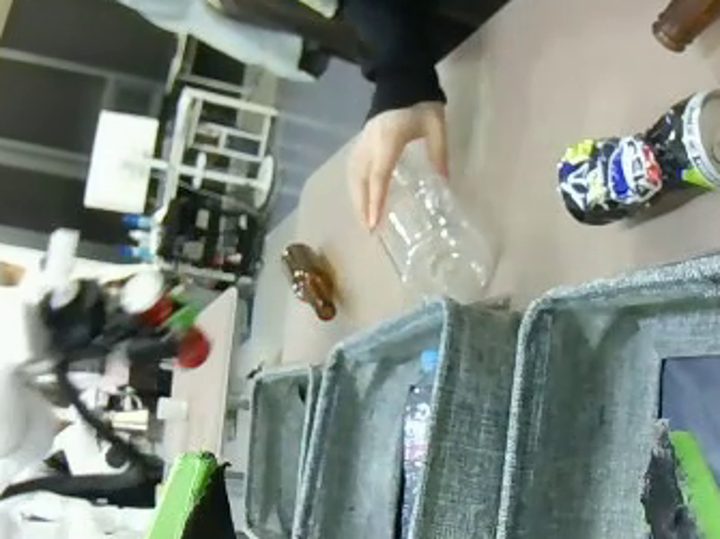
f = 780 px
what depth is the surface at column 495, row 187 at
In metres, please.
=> 0.682 metres.
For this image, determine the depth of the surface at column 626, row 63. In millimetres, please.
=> 523 millimetres.
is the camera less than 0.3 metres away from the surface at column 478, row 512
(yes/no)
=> No.
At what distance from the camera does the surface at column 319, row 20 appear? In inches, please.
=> 49.2 inches.
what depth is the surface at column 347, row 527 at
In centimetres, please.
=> 74.5 centimetres.
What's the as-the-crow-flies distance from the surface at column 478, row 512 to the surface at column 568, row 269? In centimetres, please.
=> 18.9 centimetres.
